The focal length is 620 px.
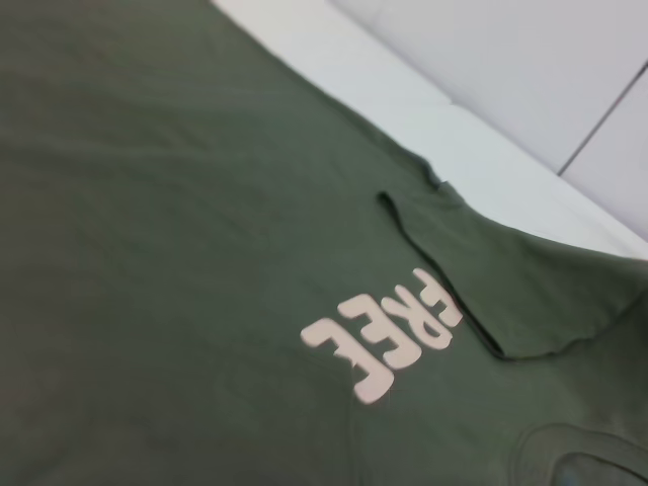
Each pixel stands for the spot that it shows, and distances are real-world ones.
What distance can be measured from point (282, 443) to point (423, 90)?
0.708m

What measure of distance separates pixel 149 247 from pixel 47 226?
49 mm

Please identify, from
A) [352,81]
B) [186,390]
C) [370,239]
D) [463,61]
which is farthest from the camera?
[463,61]

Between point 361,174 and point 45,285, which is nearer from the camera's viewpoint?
point 45,285

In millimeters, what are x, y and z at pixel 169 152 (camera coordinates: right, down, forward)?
(-97, -62, 408)

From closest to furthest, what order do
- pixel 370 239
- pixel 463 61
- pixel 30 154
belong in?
pixel 30 154 → pixel 370 239 → pixel 463 61

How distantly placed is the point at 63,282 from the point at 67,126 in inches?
5.57

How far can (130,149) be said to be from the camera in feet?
1.276

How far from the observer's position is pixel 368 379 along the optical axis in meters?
0.324

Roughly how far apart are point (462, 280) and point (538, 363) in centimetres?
7.6

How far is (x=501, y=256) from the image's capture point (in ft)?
1.685

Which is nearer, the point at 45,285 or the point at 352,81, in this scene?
the point at 45,285

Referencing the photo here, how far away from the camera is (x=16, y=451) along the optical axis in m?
0.207

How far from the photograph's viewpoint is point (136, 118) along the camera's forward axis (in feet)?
1.389

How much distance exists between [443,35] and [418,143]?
1.046 feet

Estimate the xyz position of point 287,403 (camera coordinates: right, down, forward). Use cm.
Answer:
(-1.4, 7.2, 28.3)

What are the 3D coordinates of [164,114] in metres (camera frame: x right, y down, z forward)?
(-0.110, -0.095, 0.446)

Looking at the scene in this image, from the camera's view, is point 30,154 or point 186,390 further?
point 30,154

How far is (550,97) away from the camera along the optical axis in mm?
849

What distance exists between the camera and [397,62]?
932mm

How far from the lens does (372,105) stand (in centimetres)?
71.0

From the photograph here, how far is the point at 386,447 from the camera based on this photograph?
292mm

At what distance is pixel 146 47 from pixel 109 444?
0.391 m
